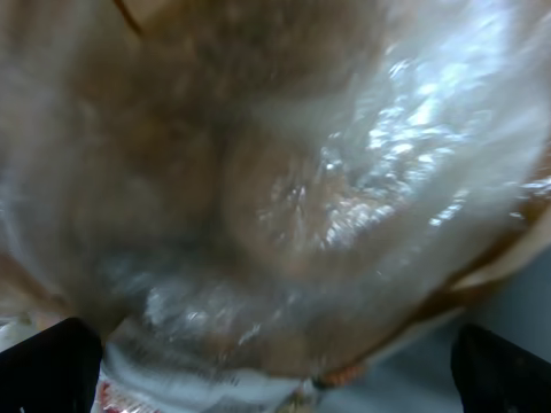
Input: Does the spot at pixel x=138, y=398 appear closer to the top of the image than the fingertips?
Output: no
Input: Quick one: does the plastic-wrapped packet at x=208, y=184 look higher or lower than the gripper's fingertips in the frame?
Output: higher
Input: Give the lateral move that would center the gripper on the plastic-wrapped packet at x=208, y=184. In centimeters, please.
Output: left: 1.6 centimeters
